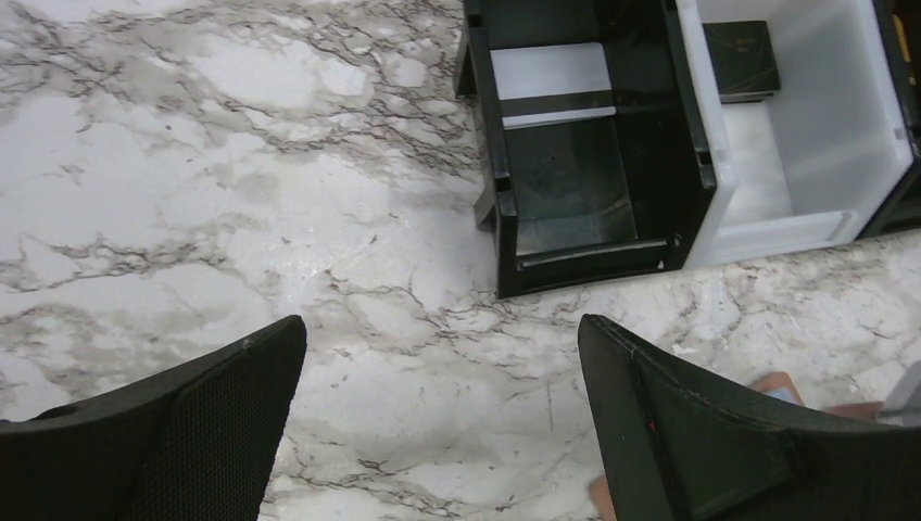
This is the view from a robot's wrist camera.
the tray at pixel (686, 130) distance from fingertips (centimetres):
19
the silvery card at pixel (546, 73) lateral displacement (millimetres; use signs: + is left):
-65
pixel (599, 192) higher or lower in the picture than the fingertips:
higher
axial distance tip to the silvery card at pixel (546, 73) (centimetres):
22
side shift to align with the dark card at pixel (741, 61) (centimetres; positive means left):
-20
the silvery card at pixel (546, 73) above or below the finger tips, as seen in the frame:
above
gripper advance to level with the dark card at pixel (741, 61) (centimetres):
24
